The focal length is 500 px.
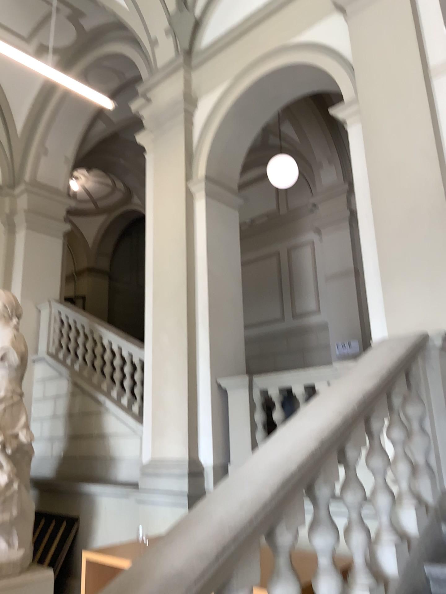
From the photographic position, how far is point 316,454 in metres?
2.03

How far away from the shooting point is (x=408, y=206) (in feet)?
12.0

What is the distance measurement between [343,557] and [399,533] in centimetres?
70

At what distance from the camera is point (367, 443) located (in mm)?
2379

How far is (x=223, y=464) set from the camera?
15.7 ft

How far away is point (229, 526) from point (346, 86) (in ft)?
13.2

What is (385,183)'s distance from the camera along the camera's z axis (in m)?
3.84

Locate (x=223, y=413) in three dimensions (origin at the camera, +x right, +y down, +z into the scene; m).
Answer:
(0.01, 1.21, 4.91)

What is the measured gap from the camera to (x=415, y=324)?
3.46 metres

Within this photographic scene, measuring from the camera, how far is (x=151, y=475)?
4797 mm

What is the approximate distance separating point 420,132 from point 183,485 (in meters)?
3.63

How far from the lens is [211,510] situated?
5.13 feet

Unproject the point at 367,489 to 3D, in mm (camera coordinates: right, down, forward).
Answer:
(683, 937, 2336)

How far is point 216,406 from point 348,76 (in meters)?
3.31

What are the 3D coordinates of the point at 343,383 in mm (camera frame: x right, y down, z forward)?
(577, 437, 2352)

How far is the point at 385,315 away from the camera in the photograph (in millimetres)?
3697

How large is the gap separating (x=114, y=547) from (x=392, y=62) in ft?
13.5
